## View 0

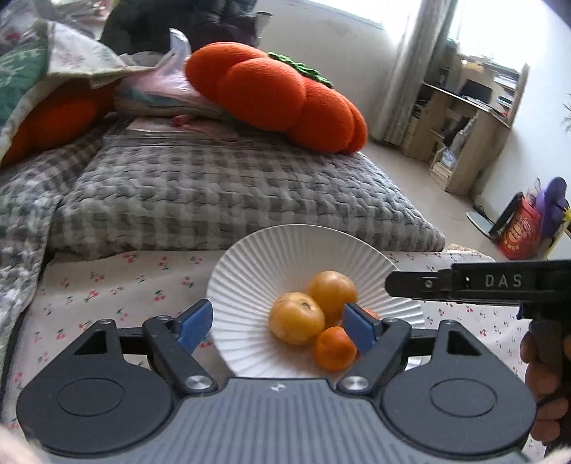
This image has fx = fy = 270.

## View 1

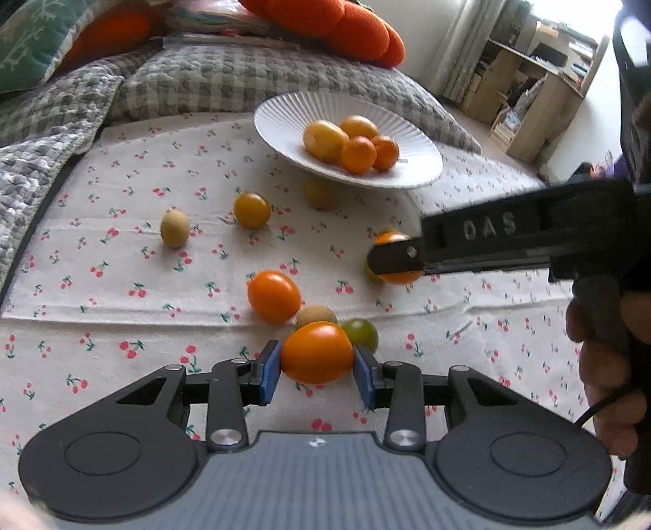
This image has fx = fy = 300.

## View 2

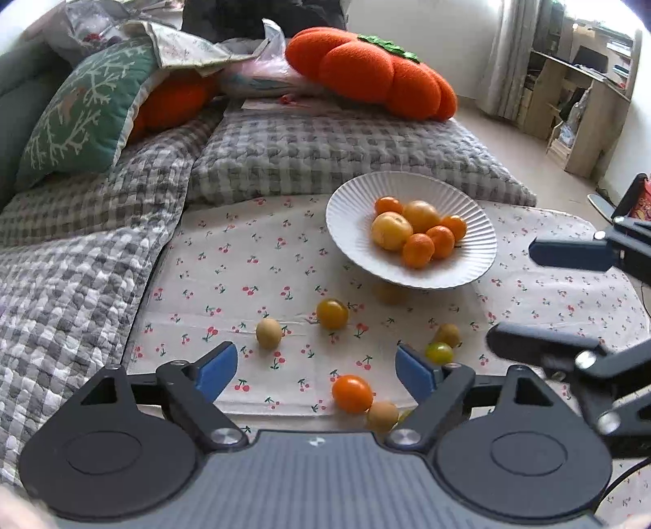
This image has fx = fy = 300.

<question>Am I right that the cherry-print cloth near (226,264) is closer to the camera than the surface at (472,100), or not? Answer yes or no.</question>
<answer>yes</answer>
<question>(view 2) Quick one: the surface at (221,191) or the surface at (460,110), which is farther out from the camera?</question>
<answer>surface at (460,110)</answer>
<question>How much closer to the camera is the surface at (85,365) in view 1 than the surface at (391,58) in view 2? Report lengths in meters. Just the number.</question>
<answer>0.287</answer>
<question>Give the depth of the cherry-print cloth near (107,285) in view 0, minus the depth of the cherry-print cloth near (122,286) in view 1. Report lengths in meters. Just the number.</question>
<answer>0.052</answer>
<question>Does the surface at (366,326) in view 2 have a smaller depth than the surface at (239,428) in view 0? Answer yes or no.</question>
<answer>no</answer>
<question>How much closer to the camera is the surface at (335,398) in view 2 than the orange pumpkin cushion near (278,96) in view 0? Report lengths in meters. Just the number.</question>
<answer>0.092</answer>
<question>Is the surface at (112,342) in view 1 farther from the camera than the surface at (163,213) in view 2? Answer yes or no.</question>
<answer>no</answer>
